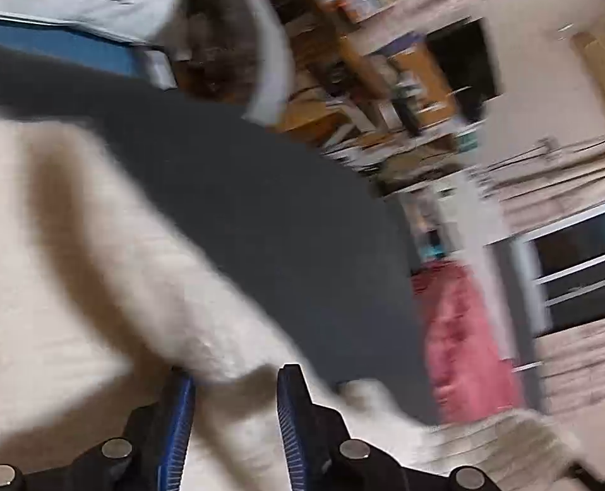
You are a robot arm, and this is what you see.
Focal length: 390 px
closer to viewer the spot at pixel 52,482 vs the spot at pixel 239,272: The spot at pixel 52,482.
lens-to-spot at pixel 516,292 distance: 2481 millimeters.
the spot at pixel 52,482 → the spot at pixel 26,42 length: 438 millimeters.
